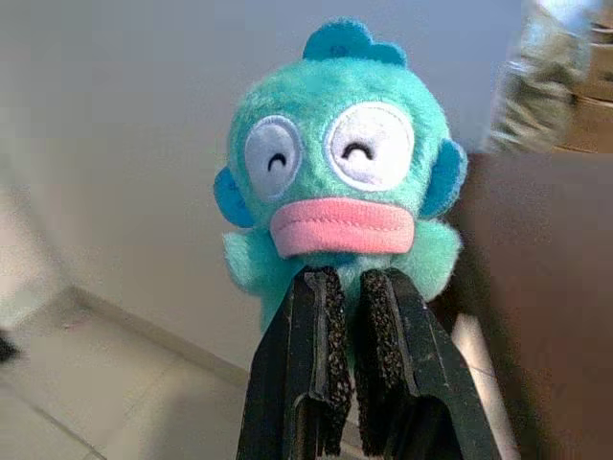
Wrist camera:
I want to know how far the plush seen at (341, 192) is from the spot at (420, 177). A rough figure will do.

2 cm.

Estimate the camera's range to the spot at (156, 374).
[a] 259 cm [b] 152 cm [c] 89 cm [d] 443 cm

c

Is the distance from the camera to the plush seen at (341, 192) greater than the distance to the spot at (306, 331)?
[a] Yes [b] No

a

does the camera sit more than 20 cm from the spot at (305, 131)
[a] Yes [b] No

b

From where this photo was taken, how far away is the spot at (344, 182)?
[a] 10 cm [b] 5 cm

a

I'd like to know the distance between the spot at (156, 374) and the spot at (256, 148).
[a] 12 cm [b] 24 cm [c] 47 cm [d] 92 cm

d

